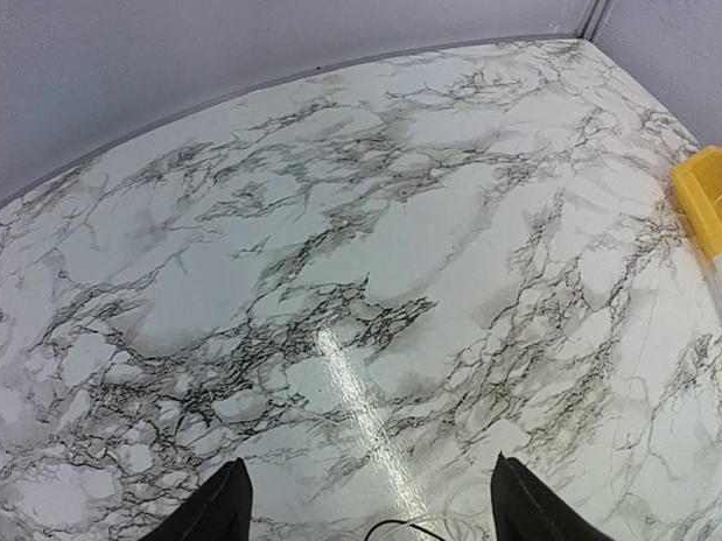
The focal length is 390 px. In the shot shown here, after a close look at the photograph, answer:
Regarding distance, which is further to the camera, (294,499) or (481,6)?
(481,6)

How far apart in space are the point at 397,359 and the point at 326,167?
0.634 ft

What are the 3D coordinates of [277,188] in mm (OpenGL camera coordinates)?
(-77, 75, -352)

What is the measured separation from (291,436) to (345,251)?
15.2 centimetres

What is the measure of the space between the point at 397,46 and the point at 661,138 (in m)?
0.407

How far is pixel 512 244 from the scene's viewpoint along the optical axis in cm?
33.1

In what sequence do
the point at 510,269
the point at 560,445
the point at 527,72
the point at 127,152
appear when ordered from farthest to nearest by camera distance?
1. the point at 527,72
2. the point at 127,152
3. the point at 510,269
4. the point at 560,445

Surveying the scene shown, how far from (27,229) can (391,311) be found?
401mm

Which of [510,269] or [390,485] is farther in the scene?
[510,269]

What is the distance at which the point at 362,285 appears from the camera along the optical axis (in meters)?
0.308

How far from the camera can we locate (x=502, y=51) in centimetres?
49.7

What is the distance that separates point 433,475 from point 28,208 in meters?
0.493

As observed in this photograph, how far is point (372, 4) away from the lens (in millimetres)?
416

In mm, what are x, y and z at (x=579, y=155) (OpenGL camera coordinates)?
(251, 134, -395)

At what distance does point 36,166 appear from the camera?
36.0 cm

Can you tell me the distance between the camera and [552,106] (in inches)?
17.18

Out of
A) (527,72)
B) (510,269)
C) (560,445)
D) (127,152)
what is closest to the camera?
(560,445)

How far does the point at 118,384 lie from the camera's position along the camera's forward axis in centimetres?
26.0

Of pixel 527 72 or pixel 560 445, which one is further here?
pixel 527 72

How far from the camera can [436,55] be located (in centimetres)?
47.5

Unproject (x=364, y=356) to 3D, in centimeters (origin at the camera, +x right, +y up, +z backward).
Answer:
(0.2, -6.2, -28.0)

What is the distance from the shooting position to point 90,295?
294mm

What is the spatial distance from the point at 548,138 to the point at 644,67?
0.388 metres
